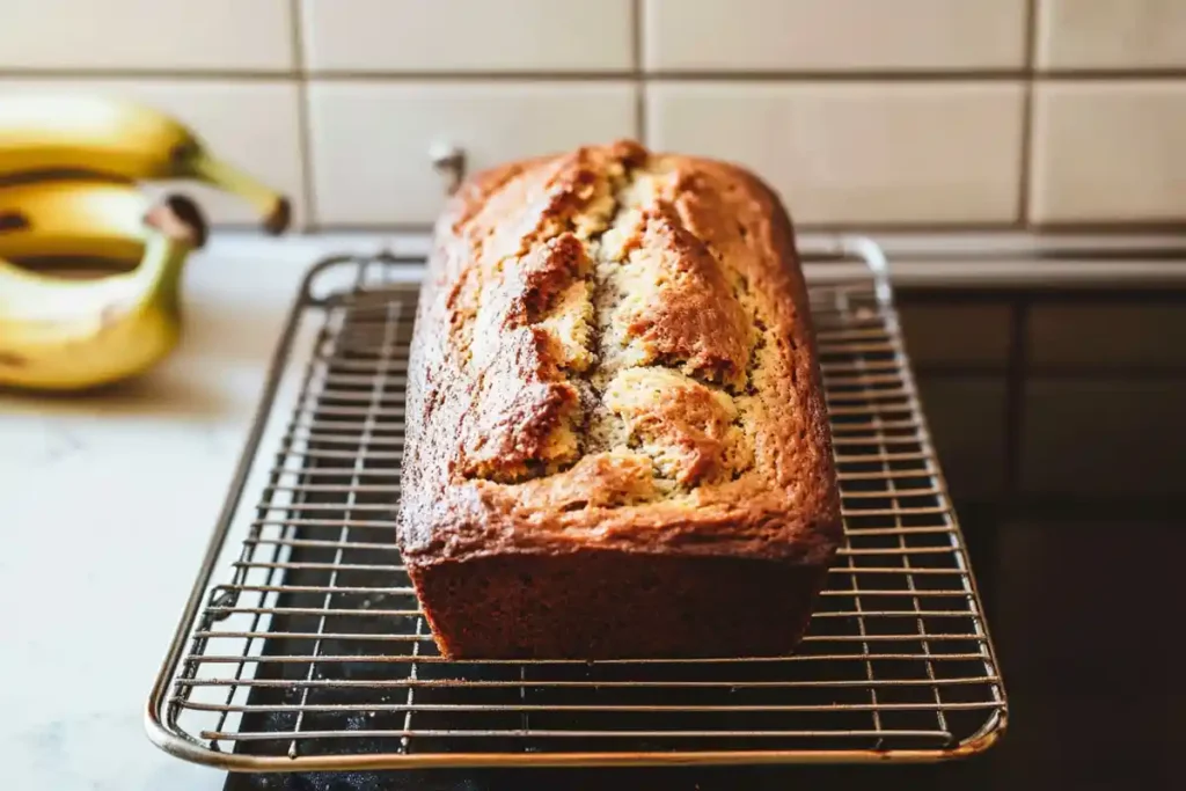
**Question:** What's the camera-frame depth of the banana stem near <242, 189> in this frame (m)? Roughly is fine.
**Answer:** The banana stem near <242, 189> sits about 0.72 m away.

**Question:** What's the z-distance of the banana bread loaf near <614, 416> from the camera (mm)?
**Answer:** Approximately 573 mm.

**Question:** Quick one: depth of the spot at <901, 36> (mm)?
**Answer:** I'd estimate 756 mm.

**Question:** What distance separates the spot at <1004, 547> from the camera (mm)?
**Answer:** Looks like 616 mm.

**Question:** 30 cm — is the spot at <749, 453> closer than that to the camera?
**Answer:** No.

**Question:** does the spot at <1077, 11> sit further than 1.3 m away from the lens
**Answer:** No.

